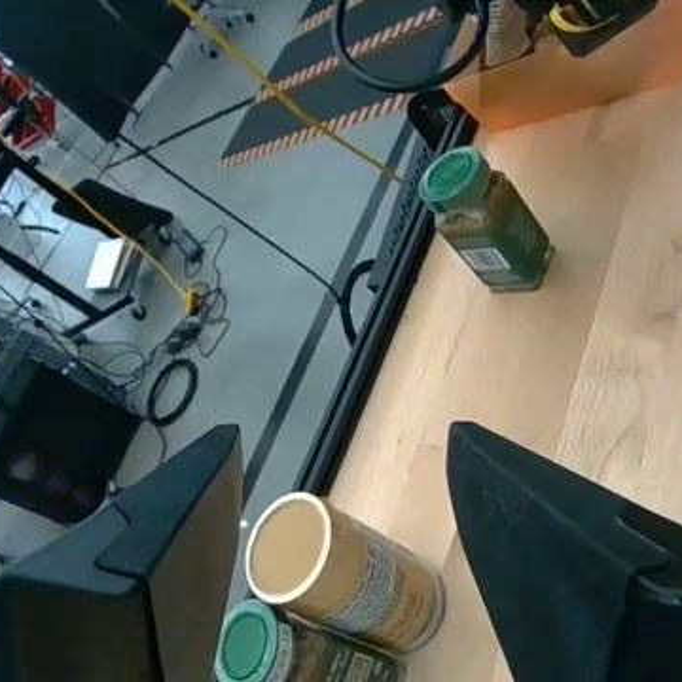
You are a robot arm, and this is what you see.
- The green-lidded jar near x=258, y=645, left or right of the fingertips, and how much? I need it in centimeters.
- left 2.2 cm
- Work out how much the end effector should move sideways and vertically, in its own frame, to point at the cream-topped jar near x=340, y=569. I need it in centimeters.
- right 1.8 cm and down 14.9 cm
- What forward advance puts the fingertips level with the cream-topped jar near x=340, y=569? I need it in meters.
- around 0.148 m
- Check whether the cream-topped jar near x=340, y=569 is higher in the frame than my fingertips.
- no
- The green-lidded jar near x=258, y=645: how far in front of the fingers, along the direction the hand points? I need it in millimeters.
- around 136 mm
